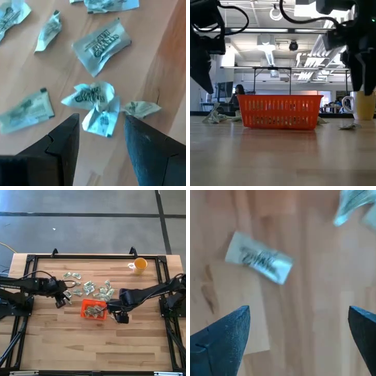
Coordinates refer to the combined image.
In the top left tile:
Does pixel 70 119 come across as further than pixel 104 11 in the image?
No

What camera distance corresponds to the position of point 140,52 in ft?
0.614

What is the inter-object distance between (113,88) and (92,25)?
79mm

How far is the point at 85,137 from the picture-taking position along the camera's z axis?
0.586 feet

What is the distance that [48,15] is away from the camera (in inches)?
7.94

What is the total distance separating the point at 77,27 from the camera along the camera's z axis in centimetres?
19.7

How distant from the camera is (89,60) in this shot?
18.4 centimetres

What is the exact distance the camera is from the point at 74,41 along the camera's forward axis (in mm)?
195

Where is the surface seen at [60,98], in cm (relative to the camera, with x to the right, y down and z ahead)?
(-3.7, 0.5, 18.7)

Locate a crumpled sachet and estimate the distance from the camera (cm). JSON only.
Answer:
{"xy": [95, 105], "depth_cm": 17.6}

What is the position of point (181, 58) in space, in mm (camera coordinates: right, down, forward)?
(95, -37, 183)

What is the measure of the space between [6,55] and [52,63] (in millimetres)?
60

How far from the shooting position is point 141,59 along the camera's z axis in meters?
0.186

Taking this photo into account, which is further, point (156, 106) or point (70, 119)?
point (156, 106)

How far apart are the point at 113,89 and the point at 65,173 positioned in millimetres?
114

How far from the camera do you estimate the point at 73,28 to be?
19.7cm

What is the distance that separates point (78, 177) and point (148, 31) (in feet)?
0.579

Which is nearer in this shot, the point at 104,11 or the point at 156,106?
the point at 156,106
